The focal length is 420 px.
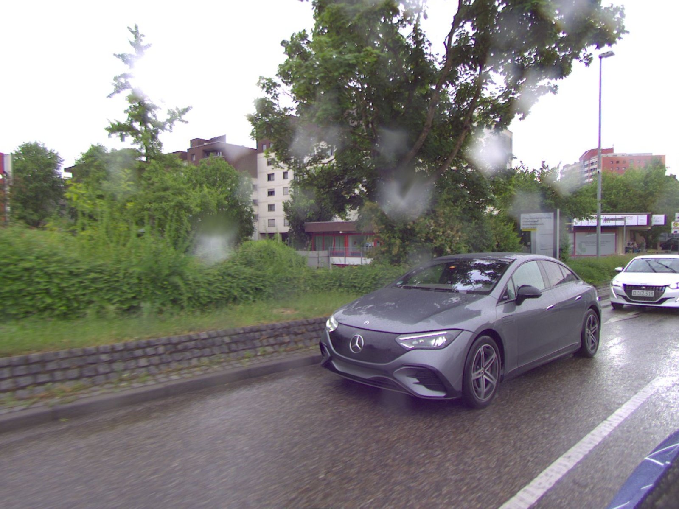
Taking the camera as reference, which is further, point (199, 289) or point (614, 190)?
point (614, 190)

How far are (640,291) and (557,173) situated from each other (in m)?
7.96

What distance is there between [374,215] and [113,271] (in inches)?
240

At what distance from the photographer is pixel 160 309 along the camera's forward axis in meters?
6.50

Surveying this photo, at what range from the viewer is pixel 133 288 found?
6366mm

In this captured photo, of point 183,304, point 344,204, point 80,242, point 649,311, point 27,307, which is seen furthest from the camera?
point 344,204

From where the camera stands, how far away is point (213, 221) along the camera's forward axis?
1954 inches

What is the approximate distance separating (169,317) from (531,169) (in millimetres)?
17003

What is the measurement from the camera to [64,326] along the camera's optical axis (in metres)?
5.23

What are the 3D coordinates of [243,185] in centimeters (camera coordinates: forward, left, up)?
(4851, 1120, 774)

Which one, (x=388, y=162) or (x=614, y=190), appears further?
(x=614, y=190)

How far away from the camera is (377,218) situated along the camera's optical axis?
1049cm

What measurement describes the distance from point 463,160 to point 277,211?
206 ft

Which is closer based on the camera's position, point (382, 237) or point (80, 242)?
point (80, 242)

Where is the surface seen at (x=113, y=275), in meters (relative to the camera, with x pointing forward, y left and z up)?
(6.32, 3.47, -0.31)

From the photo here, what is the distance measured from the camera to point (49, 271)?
5810 mm

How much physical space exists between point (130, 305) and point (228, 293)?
6.13 ft

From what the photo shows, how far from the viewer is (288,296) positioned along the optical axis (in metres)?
8.60

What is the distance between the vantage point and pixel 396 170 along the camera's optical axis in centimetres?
1181

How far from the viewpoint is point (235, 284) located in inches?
316

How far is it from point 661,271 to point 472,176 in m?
5.34

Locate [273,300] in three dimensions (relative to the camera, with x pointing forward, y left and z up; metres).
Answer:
(8.04, 1.26, -0.86)

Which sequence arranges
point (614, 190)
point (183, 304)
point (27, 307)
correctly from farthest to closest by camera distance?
1. point (614, 190)
2. point (183, 304)
3. point (27, 307)
